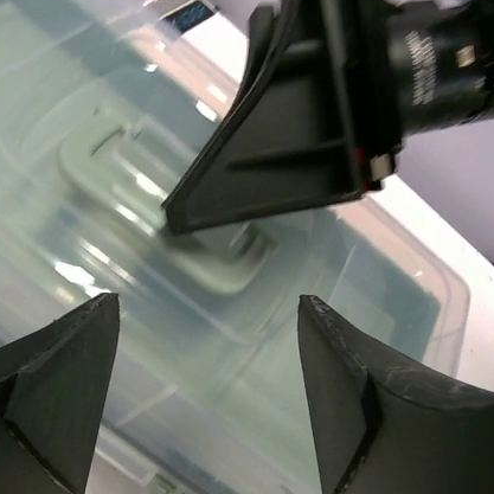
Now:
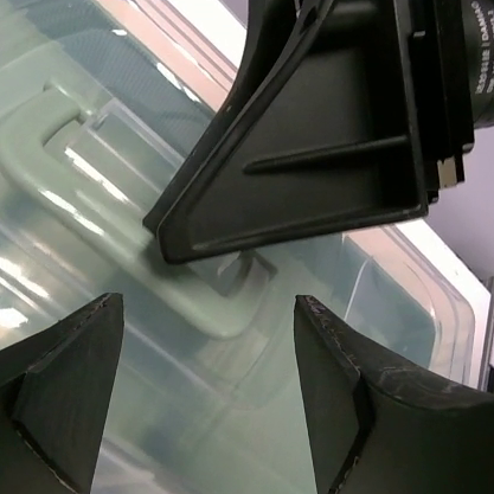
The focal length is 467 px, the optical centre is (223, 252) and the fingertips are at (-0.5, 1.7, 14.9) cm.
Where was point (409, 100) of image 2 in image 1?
[344, 113]
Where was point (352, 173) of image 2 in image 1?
[309, 168]
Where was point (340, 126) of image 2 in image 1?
[299, 133]
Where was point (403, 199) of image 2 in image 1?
[345, 187]
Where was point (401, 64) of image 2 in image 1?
[336, 87]
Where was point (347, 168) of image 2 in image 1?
[306, 164]
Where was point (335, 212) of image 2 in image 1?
[296, 196]
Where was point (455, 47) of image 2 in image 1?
[384, 72]
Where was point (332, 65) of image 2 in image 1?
[293, 88]
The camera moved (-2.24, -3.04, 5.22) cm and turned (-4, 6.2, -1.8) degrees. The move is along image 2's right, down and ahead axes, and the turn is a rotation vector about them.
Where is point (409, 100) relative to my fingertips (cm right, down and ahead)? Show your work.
Match in image 1: (344, 113)
Lens distortion: small
Corrected for the turn = (344, 113) rotated by (4, -6.2, 1.8) degrees = (298, 83)
Disparity in x = 298 - 409 = -111 px
Pixels from centre = 298 - 223 = 75 px
Depth = (focal length * move right - pixels from centre * move ahead) / disparity = (467 * (-2.24) - 75 * 5.22) / (-111) = (-1046.08 - 391.5) / (-111) = -1437.58 / (-111) = 13.0 cm
Right of the camera = (x - centre x) * depth / focal length = (409 - 223) * 13.0 / 467 = 5.2 cm
Down from the camera = (y - centre y) * depth / focal length = (100 - 252) * 13.0 / 467 = -4.2 cm
From the fingertips = (right, down, depth) - fingertips = (5.2, -4.2, 13.0) - (-0.5, 1.7, 14.9) = (5.7, -5.9, -1.9) cm
If I closed now, would that point be between the fingertips? no
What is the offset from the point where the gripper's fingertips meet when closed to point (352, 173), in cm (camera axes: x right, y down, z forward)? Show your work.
Match in image 1: (309, 168)
Lens distortion: small
Corrected for the turn = (309, 168) rotated by (4, -6.2, 1.8) degrees = (262, 137)
Disparity in x = 262 - 352 = -90 px
Pixels from centre = 262 - 223 = 39 px
Depth = (focal length * move right - pixels from centre * move ahead) / disparity = (467 * (-2.24) - 39 * 5.22) / (-90) = (-1046.08 - 203.58) / (-90) = -1249.66 / (-90) = 13.9 cm
Right of the camera = (x - centre x) * depth / focal length = (352 - 223) * 13.9 / 467 = 3.8 cm
Down from the camera = (y - centre y) * depth / focal length = (173 - 252) * 13.9 / 467 = -2.4 cm
From the fingertips = (right, down, depth) - fingertips = (3.8, -2.4, 13.9) - (-0.5, 1.7, 14.9) = (4.3, -4.1, -1.0) cm
If I closed now, would that point be between the fingertips? no
